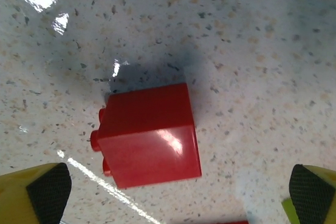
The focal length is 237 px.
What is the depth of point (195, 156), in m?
0.097
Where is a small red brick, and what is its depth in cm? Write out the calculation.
Pixel: (147, 135)
Endpoints: (97, 144), (194, 129)
Size in pixels = sqrt((194 - 97)^2 + (144 - 129)^2) = 98 px
True size: about 3.8 cm
Distance from the camera = focal length * true size / size in pixels = 237 * 3.8 / 98 = 9.2 cm
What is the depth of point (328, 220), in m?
0.071
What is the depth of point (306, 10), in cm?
10.0
